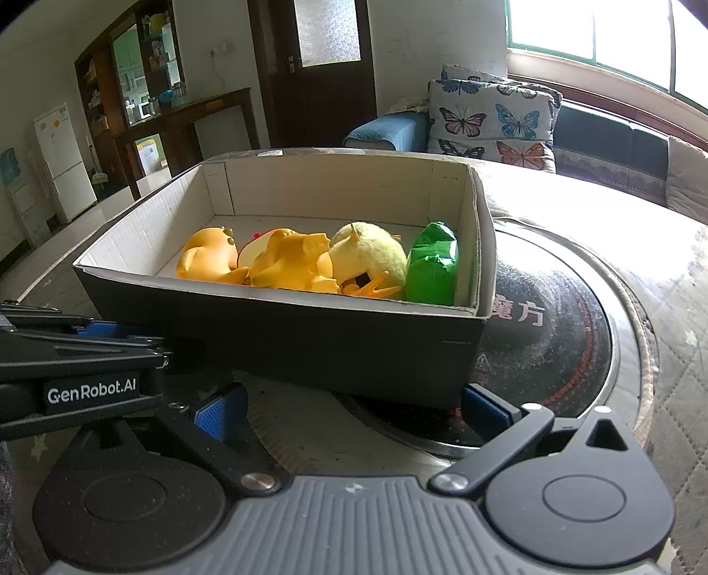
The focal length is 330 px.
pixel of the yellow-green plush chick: (371, 254)
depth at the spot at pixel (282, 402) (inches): 7
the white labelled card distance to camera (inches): No white labelled card in view
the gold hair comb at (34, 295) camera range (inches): Gold hair comb not found
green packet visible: True
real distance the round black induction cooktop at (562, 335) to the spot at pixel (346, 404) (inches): 6
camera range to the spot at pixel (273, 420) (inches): 7
